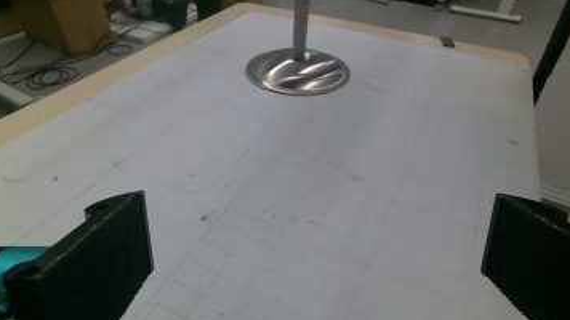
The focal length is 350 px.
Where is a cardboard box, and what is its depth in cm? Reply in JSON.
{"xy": [63, 20], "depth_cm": 190.4}
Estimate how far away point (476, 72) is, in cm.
51.5
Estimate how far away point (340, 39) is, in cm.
59.5
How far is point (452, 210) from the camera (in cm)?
30.7
